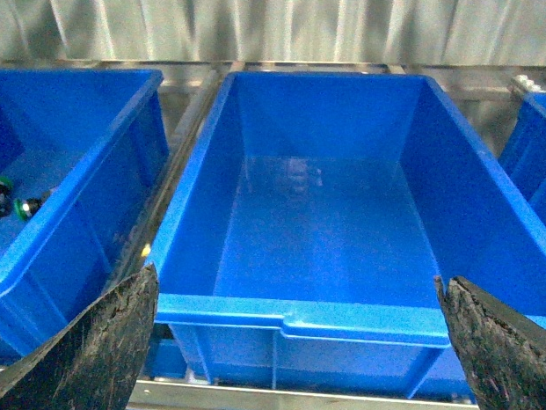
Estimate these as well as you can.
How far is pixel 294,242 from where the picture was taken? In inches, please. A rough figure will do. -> It's 22 inches away.
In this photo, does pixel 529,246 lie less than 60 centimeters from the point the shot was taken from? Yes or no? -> yes
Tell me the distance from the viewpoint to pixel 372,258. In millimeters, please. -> 524 millimeters or so.
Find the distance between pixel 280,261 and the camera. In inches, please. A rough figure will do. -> Roughly 20 inches.
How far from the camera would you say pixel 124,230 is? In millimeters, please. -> Roughly 509 millimeters from the viewpoint.
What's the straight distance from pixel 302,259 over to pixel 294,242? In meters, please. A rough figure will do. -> Around 0.04 meters, point to point.
